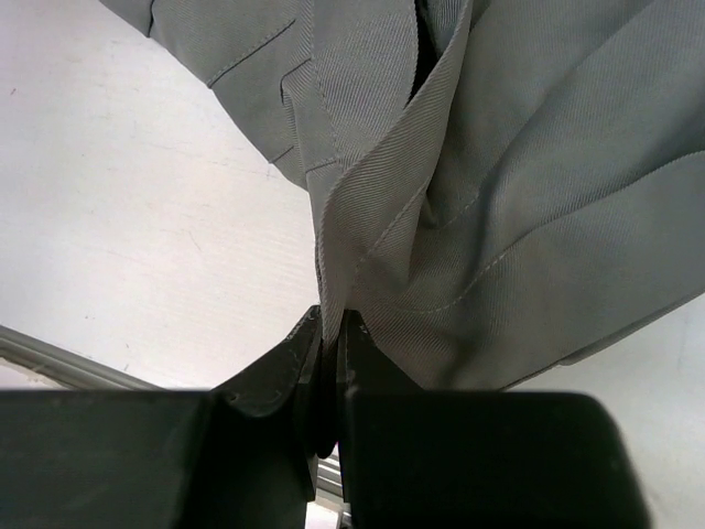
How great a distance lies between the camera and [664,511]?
0.208 m

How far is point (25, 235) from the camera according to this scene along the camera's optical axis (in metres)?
0.314

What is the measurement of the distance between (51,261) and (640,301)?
367mm

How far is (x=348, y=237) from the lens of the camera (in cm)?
15.2

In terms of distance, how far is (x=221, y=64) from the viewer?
0.215m

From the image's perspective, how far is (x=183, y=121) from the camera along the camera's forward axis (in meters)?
0.239

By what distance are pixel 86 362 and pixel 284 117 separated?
0.257m

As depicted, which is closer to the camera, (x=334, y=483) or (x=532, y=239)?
(x=532, y=239)

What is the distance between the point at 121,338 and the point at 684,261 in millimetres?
334

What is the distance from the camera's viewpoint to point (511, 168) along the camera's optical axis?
18.3 centimetres

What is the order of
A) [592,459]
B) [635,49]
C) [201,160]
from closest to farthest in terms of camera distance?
[592,459] → [635,49] → [201,160]

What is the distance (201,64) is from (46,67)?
4.75 inches

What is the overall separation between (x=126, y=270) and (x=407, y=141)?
8.75 inches

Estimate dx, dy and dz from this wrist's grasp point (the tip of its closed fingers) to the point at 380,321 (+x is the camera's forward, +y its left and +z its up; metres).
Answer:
(0.051, -0.019, -0.007)

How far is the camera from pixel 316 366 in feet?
0.326

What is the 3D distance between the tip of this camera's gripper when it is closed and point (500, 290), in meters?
0.085

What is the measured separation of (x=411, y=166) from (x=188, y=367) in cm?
21.5

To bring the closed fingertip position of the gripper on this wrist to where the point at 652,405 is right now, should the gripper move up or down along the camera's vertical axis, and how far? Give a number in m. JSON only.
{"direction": "down", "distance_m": 0.045}

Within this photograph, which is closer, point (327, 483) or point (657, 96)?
point (657, 96)

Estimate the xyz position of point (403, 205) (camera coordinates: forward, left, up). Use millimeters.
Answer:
(168, -20, 25)

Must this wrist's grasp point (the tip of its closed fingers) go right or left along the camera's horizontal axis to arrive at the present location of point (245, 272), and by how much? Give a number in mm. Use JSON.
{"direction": "left", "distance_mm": 57}

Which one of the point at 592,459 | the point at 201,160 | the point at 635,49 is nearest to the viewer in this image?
the point at 592,459

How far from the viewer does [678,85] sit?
0.159 meters

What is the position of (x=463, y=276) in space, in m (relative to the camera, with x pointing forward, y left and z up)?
(0.201, -0.051, -0.002)

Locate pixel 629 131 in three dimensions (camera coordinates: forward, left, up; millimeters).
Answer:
(168, -109, 55)

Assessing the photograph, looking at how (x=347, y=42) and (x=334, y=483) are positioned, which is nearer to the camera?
(x=347, y=42)

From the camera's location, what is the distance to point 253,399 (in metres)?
0.073
